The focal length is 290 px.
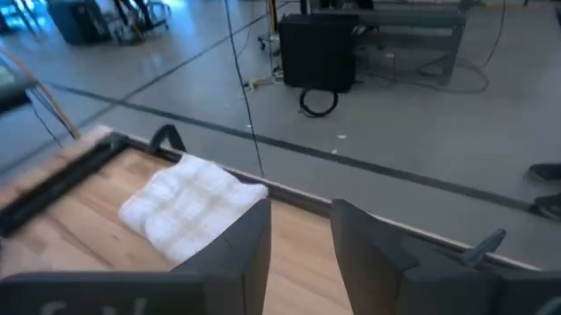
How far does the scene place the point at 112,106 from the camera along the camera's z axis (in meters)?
2.782

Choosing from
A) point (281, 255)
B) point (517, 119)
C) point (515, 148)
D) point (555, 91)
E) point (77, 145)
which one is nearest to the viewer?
point (281, 255)

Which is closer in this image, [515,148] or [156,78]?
[515,148]

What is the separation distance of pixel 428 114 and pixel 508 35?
71.42 inches

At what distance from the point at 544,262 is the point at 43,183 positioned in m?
1.850

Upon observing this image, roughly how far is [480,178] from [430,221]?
46.1 centimetres

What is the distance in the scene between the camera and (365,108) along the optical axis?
2279 millimetres

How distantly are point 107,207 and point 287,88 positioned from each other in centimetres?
224.6

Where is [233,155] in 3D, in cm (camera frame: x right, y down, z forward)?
(-33.1, -1.3, 202.5)

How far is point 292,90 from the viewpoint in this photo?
2613mm

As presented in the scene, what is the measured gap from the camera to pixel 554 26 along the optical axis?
120.64 inches

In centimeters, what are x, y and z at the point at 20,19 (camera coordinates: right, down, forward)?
(-420.1, -223.2, 459.4)

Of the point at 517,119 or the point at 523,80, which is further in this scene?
the point at 523,80

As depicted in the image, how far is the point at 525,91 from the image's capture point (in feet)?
7.337

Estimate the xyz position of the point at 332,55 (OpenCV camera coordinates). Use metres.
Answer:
(0.417, -0.814, 2.294)

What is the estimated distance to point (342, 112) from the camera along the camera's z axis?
2.280 meters

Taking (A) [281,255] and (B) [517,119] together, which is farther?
(B) [517,119]

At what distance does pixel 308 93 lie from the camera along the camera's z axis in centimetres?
247.6

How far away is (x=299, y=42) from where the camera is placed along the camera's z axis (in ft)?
7.620

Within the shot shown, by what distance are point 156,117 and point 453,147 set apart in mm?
2349

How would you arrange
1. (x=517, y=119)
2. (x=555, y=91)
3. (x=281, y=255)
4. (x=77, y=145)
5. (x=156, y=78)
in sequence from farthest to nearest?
(x=156, y=78) → (x=555, y=91) → (x=517, y=119) → (x=77, y=145) → (x=281, y=255)

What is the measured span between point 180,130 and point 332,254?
210.2 cm

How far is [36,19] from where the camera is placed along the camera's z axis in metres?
4.613
